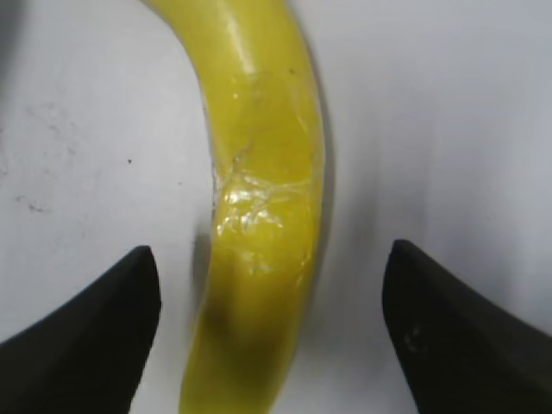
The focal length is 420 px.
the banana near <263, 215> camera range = 11 cm
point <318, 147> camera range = 11 cm
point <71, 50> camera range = 14 cm
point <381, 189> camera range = 14 cm
